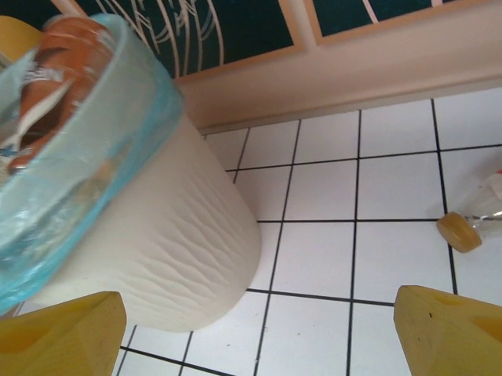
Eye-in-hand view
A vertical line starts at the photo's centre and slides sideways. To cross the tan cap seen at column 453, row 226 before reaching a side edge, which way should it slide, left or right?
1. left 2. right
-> 2
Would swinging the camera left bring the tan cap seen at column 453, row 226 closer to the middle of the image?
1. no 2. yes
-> 1
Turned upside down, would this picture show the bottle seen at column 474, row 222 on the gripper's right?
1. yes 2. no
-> 2
